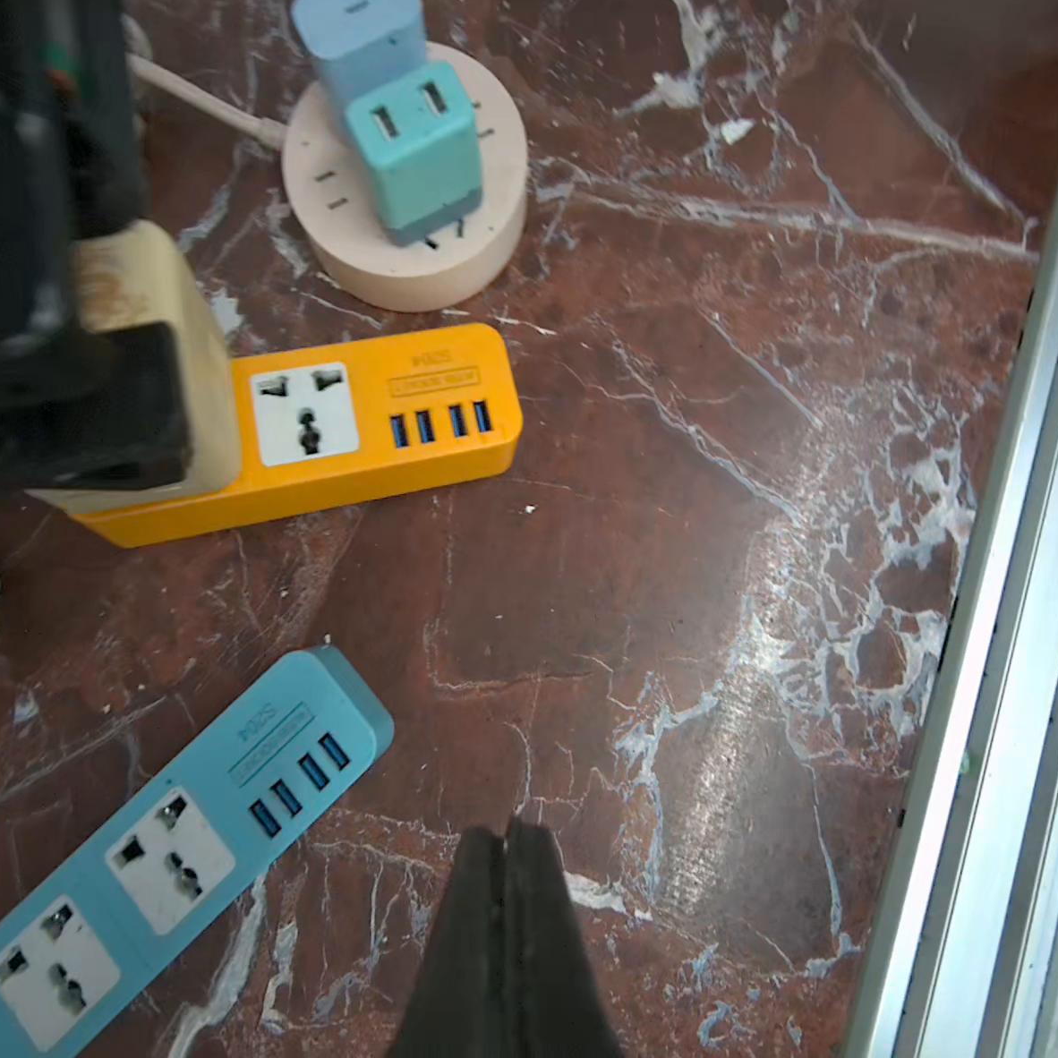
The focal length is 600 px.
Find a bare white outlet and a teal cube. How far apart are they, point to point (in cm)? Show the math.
Bare white outlet: at (167, 862), depth ~ 21.0 cm
Teal cube: at (413, 120), depth ~ 19.8 cm
Offset across the image ~ 25.1 cm
Depth offset = 21.0 - 19.8 = 1.2 cm
Total distance = sqrt(offset across the image**2 + depth offset**2) = sqrt(25.1**2 + 1.2**2) = 25.1 cm
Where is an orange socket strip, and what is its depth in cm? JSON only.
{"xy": [430, 406], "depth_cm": 22.5}
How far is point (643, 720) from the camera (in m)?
0.24
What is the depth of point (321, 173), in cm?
24.6
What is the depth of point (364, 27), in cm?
20.8
